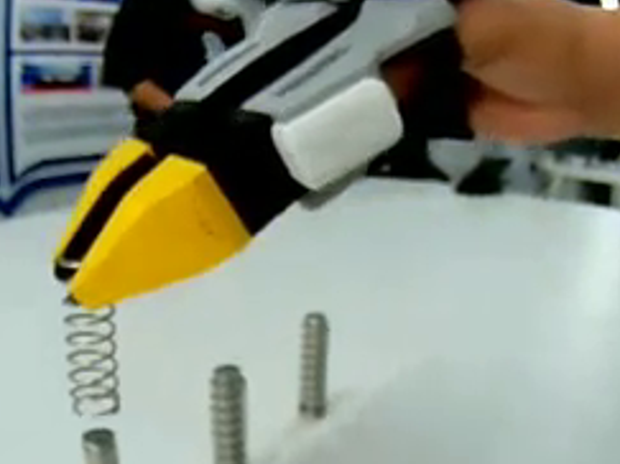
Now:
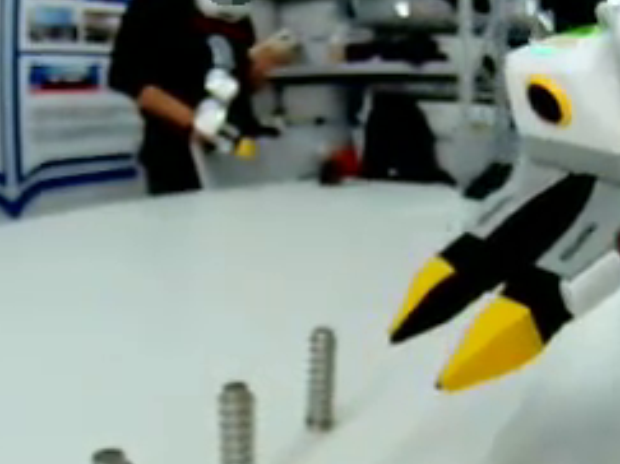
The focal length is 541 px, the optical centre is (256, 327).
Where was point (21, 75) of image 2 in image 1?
[13, 74]
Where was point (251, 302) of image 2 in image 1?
[243, 294]
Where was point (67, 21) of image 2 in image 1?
[59, 21]
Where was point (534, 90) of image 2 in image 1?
moved
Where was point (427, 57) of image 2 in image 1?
hidden
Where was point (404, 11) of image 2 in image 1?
hidden
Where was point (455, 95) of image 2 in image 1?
hidden
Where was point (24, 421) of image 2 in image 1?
[17, 413]
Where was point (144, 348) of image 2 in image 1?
[136, 340]
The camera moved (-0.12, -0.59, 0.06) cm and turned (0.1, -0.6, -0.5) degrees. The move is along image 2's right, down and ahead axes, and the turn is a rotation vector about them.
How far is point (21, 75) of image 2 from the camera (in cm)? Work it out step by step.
Match in image 1: (13, 74)
Lens distortion: too large to triangulate
Estimated depth ≈ 196.3 cm
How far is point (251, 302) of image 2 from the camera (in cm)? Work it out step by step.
Match in image 1: (243, 294)
Lens distortion: small
With the camera's turn undone = (243, 294) rotated by (-0.1, 0.6, 0.5) degrees = (249, 295)
Parallax in y = 295 - 302 = -7 px, too small to triangulate
Estimated depth ≈ 52.2 cm
